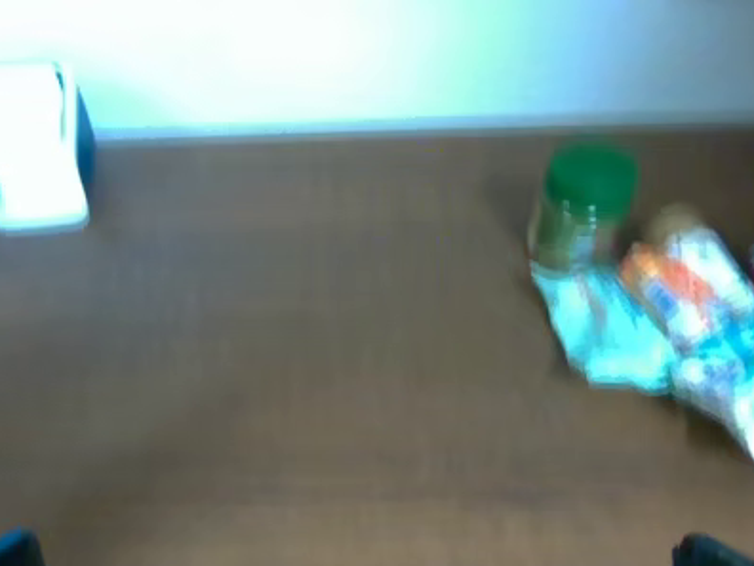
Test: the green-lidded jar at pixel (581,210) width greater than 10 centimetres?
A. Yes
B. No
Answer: B
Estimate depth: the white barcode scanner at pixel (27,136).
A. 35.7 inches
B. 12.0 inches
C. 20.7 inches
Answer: C
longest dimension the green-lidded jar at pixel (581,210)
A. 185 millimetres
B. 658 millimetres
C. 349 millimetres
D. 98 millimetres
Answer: D
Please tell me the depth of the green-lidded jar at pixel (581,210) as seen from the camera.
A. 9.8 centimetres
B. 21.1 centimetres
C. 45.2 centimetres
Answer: C
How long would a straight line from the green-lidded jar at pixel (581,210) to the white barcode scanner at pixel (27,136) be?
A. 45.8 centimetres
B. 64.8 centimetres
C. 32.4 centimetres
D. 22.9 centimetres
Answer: A
